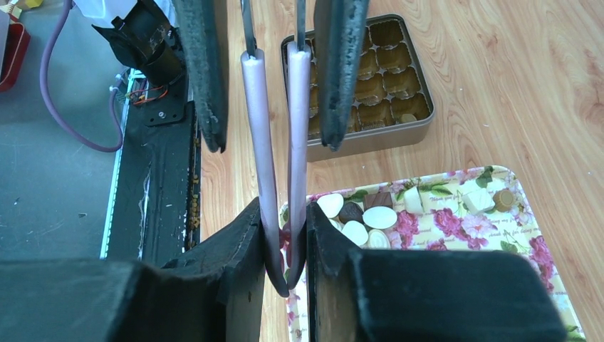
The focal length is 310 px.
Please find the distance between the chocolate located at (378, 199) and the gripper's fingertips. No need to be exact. 26 centimetres
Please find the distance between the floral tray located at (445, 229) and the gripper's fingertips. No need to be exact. 29 centimetres
